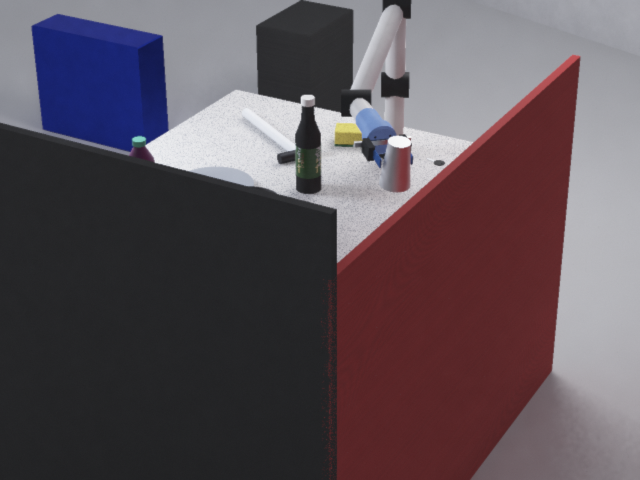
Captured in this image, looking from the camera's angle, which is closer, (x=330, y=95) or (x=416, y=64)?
(x=330, y=95)

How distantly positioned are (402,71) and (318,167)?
12.65 inches

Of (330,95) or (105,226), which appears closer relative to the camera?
(105,226)

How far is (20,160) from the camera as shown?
257.8 centimetres

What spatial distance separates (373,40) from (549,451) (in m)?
1.079

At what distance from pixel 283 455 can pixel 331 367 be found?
252 millimetres

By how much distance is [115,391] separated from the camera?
272.3cm

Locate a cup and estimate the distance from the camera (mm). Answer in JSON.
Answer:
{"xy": [397, 165], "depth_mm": 2848}

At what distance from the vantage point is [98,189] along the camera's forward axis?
250.7 cm

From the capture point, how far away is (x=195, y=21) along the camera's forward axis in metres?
6.049

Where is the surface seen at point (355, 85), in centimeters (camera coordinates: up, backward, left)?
(34.7, -309.1, -8.0)

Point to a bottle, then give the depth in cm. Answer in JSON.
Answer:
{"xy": [308, 149], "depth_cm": 315.4}

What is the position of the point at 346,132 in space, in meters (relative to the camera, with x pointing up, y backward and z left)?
(0.267, -3.419, -0.066)

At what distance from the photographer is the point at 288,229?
2319 mm

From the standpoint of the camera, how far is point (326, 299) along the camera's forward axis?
2343 millimetres

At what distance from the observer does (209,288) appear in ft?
8.109

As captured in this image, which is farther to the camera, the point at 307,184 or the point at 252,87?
the point at 252,87

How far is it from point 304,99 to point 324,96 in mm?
1686

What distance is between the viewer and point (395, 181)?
112.80 inches
